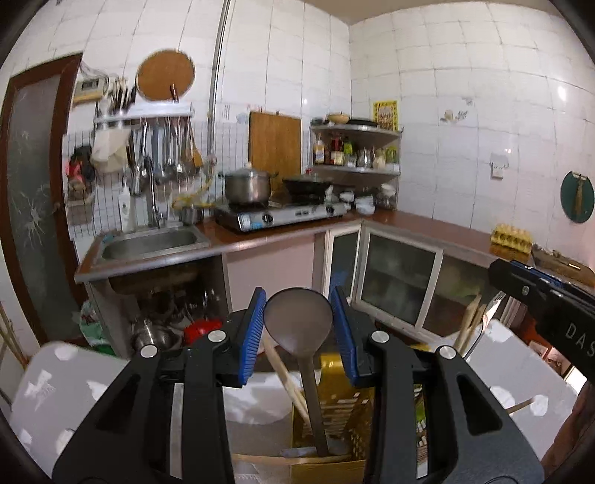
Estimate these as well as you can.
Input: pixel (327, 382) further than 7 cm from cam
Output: Yes
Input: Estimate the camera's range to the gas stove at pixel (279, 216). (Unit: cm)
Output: About 110.3 cm
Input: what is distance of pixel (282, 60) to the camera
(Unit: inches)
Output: About 54.2 in
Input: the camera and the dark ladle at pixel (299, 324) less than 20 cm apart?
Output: Yes
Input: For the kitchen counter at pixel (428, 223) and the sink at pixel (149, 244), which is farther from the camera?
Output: The kitchen counter
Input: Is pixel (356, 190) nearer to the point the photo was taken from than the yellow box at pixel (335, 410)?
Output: No
